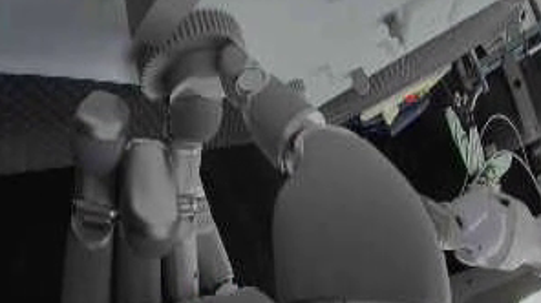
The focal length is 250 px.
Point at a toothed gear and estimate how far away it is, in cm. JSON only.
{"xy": [200, 30], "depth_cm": 10.5}
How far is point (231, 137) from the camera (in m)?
0.335
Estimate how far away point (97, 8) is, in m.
0.079
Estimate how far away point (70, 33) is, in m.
0.082
